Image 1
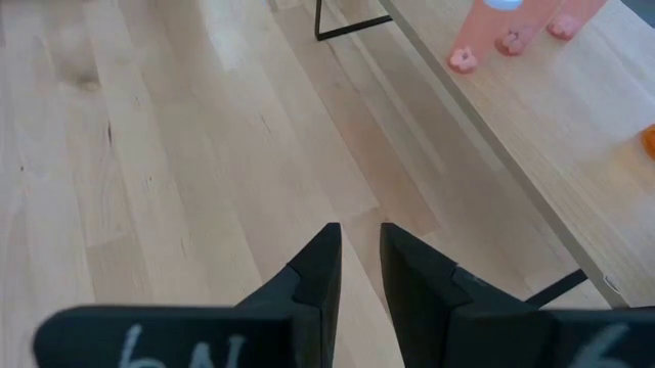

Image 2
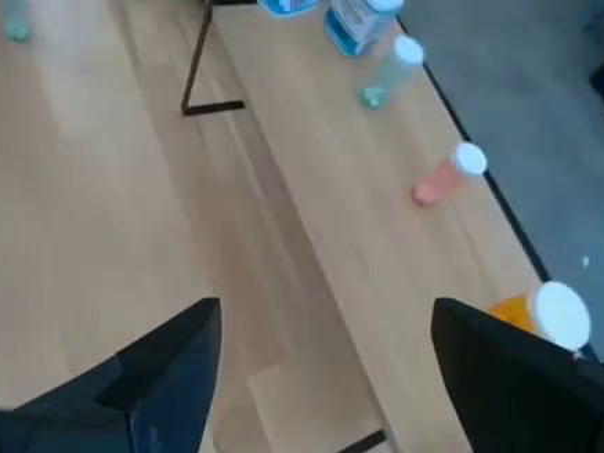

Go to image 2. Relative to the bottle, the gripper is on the left.
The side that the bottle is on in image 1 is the right.
